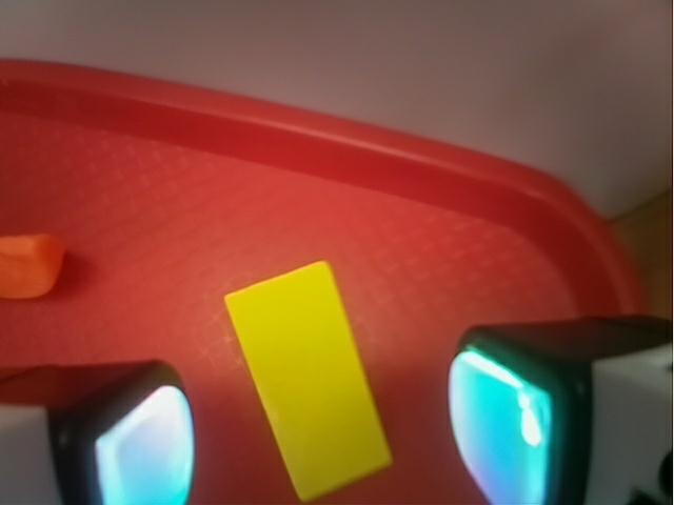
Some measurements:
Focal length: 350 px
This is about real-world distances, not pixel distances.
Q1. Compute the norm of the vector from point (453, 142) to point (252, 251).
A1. 0.084 m

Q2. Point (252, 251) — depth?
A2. 0.126 m

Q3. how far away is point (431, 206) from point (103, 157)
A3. 0.131 m

